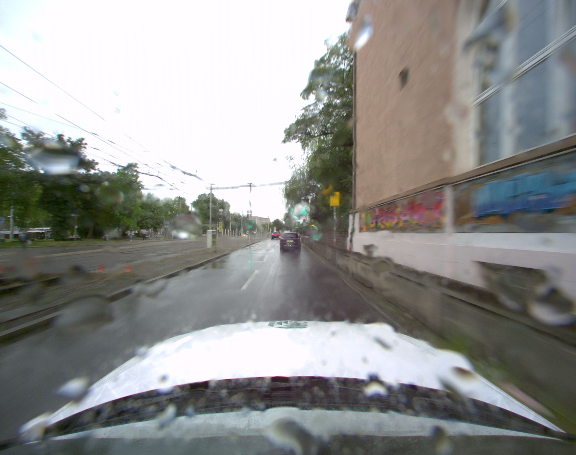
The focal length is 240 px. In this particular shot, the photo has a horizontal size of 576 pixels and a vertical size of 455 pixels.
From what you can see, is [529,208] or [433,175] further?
[433,175]

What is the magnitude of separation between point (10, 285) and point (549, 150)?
13452mm

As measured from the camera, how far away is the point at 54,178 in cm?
2826

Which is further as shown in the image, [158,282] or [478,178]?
[158,282]

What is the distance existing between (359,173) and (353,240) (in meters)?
3.90

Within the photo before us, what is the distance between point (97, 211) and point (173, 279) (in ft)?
110

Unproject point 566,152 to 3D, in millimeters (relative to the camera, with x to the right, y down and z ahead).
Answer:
(4187, -1111, 3692)

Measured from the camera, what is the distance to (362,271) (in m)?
6.46

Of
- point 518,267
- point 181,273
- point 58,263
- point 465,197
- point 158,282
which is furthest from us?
point 58,263

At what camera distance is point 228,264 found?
11701 millimetres

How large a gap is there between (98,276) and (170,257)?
5281 mm

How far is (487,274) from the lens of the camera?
17.5 ft

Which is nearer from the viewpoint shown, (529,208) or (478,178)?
(529,208)

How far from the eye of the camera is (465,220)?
18.7 feet

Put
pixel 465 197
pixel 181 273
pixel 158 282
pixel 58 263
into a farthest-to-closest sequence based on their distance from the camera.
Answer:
pixel 58 263 > pixel 181 273 > pixel 158 282 > pixel 465 197

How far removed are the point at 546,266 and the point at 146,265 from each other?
467 inches

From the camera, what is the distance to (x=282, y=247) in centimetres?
1899

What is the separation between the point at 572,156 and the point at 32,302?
976 centimetres

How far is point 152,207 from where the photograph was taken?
192 feet

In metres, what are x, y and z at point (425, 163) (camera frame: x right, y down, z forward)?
(4.13, -1.88, 7.31)

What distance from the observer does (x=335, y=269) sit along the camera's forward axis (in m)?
9.07

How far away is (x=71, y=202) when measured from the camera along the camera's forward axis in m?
30.5

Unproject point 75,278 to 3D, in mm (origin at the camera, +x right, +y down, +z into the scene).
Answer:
(-7056, 1666, 7868)
